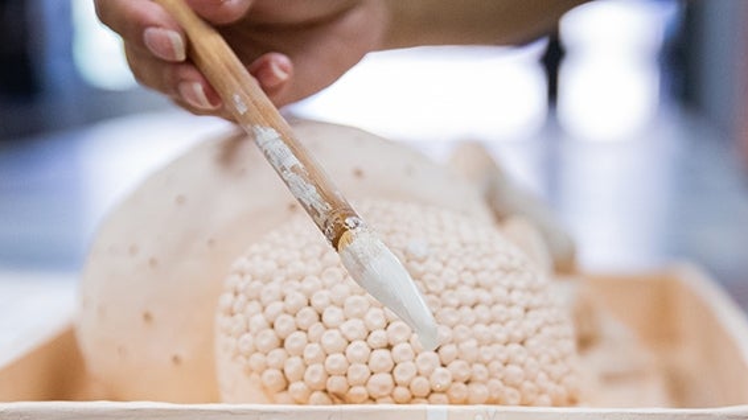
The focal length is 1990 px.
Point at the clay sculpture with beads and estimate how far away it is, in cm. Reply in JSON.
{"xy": [298, 304], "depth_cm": 55.9}
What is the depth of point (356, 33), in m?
0.686
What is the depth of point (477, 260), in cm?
58.4
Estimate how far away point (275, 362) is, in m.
0.557
